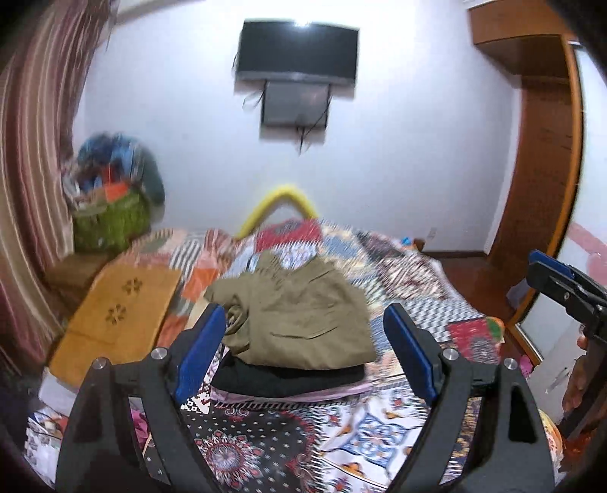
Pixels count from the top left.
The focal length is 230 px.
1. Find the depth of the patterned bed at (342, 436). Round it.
28 cm
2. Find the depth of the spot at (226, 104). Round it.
121 cm
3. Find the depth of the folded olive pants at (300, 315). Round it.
35 cm
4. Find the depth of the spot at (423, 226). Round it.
178 cm
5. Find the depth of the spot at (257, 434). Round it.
26 cm
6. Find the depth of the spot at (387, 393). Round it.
34 cm
